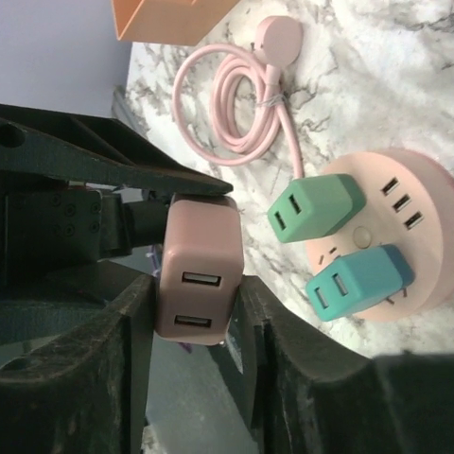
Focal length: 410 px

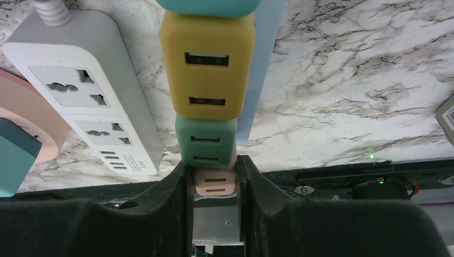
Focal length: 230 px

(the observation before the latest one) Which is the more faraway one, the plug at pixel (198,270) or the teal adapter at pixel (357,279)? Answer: the teal adapter
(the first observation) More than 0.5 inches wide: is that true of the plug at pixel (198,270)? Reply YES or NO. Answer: YES
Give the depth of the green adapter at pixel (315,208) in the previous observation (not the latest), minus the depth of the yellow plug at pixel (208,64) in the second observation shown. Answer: 6.4 inches
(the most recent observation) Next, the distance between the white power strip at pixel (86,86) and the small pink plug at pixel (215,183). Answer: 3.7 inches
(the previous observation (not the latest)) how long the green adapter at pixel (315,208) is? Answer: 2.4 inches
